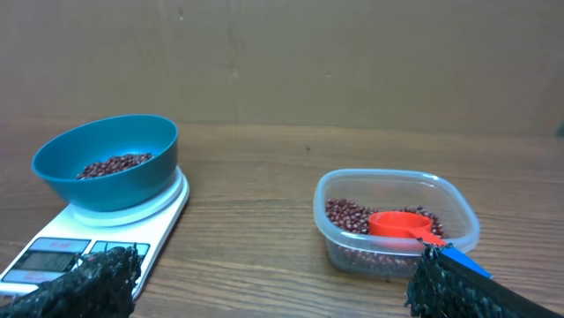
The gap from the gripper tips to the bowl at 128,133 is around 41.9 cm.
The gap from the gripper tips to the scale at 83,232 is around 34.4 cm.
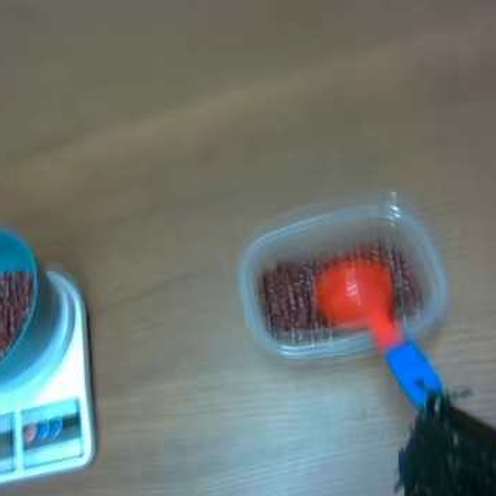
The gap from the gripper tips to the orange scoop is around 31.9 cm.
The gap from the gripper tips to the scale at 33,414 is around 41.4 cm.
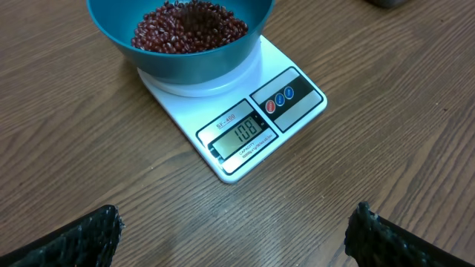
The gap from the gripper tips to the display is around 16.0 cm.
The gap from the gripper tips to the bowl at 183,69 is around 14.4 cm.
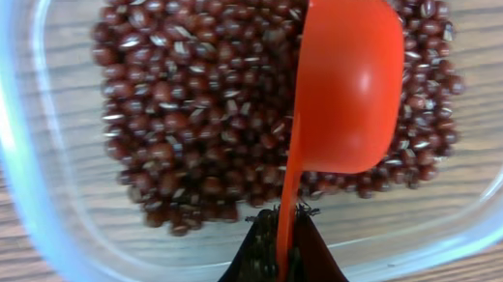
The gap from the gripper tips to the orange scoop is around 5.3 cm.
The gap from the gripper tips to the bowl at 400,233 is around 11.5 cm.
